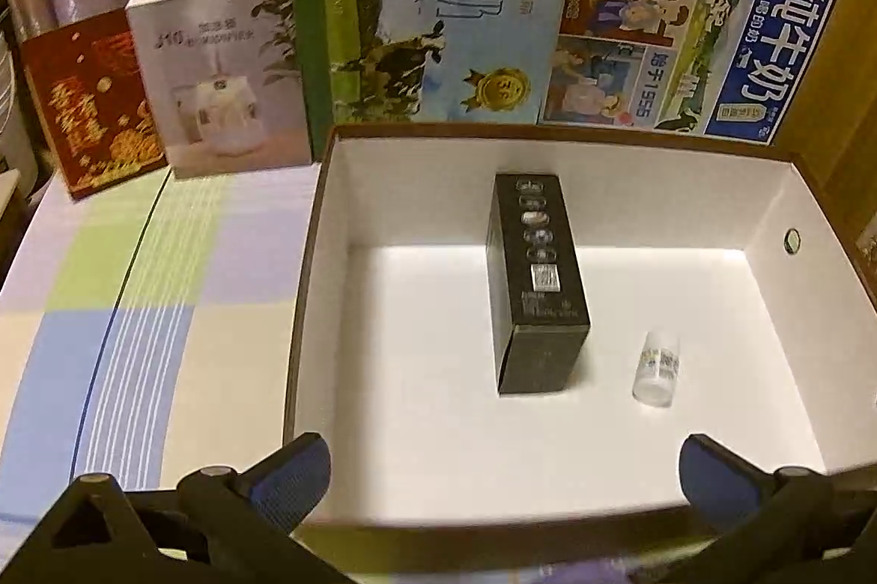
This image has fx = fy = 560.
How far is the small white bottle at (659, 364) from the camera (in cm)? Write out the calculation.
Real size ≈ 5.0 cm
Opposite edges: (649, 406), (667, 336)
Size in pixels = √((667 - 649)² + (406 - 336)²) = 72 px
Distance = focal length × real size / size in pixels = 560 × 5.0 / 72 = 38.9 cm
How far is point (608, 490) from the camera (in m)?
0.330
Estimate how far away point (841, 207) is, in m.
0.877
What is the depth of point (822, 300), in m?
0.362
